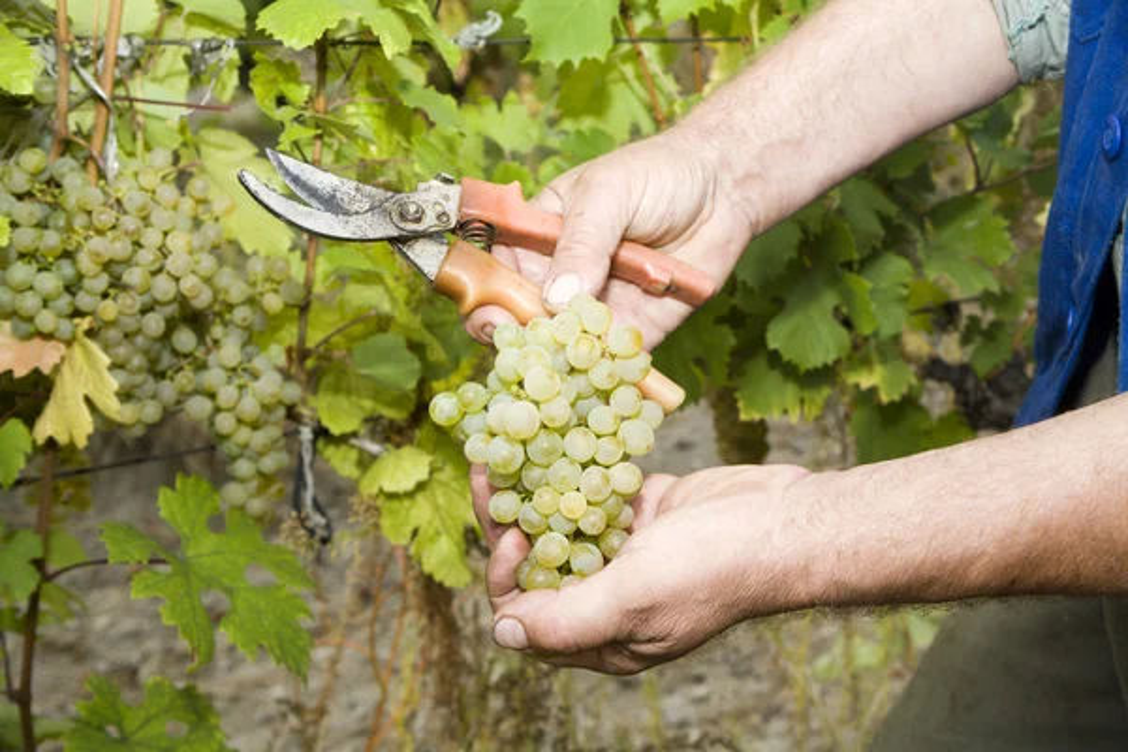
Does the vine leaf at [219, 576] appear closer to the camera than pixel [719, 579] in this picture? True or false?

False.

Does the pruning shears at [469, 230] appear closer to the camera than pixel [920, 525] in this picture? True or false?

False.

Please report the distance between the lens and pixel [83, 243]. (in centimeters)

Approx. 84.9 centimeters.

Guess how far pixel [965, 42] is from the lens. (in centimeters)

Approx. 83.4 centimeters.

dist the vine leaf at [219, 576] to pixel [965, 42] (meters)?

Approx. 0.415 meters.

